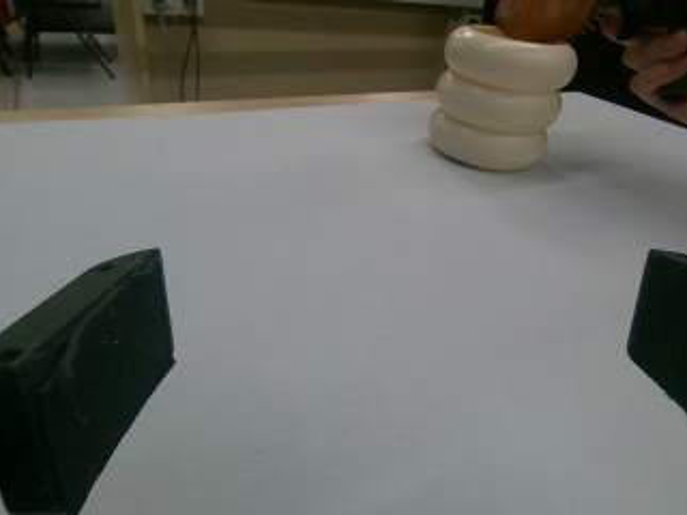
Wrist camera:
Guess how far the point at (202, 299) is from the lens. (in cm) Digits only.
21.8
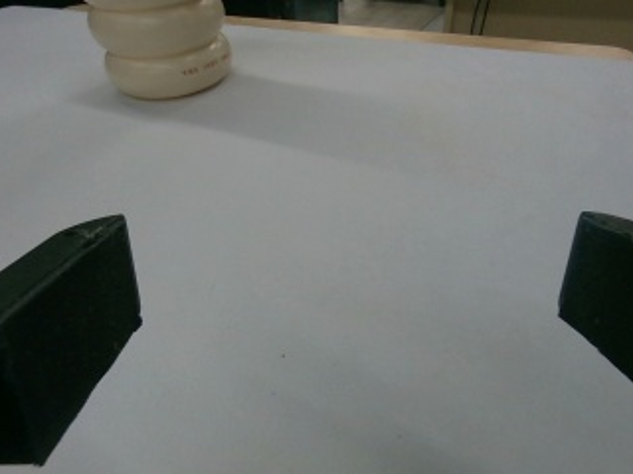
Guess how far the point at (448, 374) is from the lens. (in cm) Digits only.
14.9
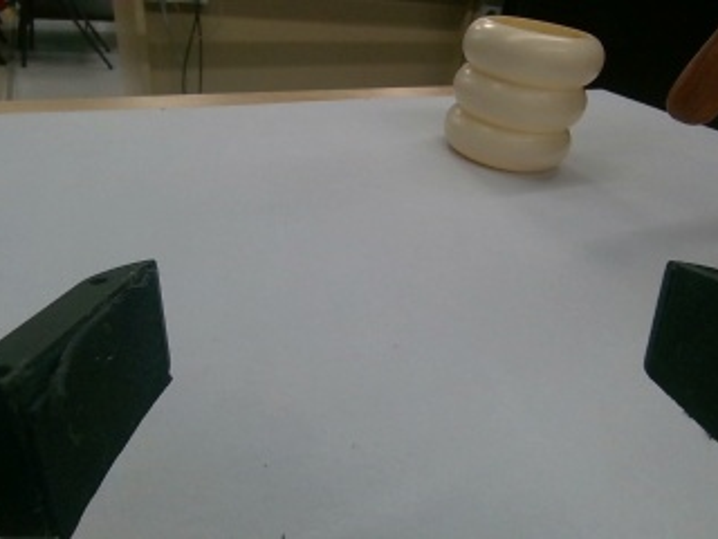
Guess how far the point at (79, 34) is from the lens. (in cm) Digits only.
328.7
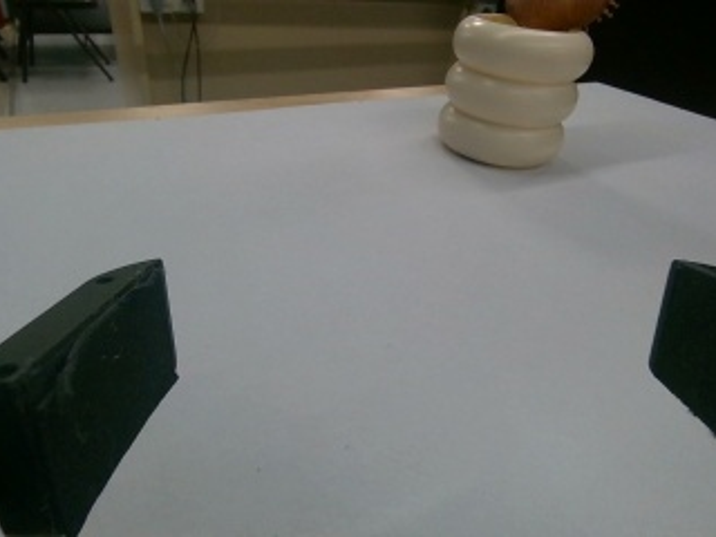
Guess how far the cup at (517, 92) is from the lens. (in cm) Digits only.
34.7
